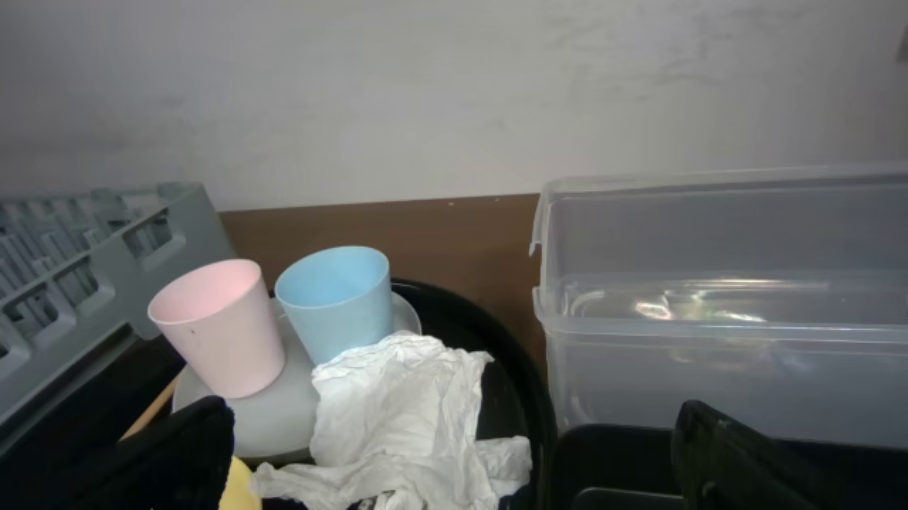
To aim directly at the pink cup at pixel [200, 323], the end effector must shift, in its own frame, down.
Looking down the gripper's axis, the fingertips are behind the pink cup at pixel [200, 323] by 17.4 cm.
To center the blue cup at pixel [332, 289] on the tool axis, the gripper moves 8.9 cm left and 9.7 cm down.
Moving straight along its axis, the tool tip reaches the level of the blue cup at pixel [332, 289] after 23.1 cm.
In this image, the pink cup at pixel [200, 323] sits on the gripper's left.
